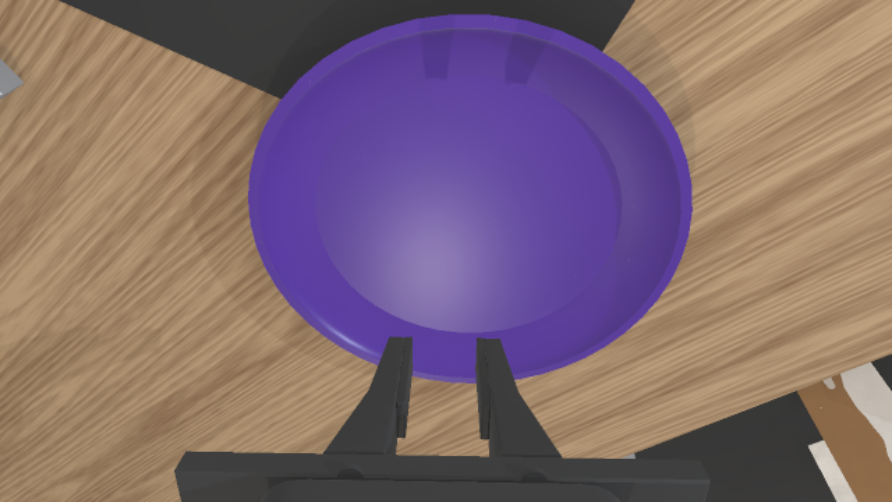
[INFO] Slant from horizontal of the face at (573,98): 21 deg
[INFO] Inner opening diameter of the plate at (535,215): 15.4 cm
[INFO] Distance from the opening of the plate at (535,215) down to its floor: 1.1 cm
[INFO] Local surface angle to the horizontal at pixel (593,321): 28 deg
